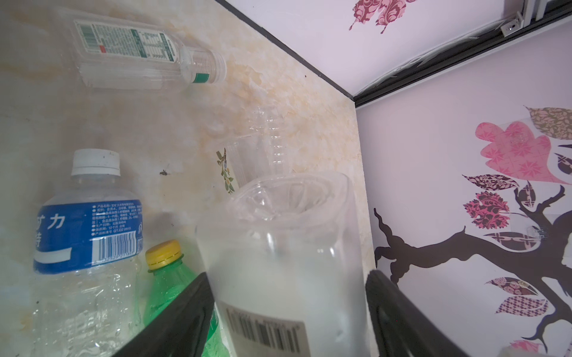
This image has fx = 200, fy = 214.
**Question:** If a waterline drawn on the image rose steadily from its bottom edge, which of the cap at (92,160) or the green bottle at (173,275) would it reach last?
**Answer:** the cap

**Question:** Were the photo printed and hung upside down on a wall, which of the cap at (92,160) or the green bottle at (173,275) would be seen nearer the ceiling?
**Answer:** the green bottle

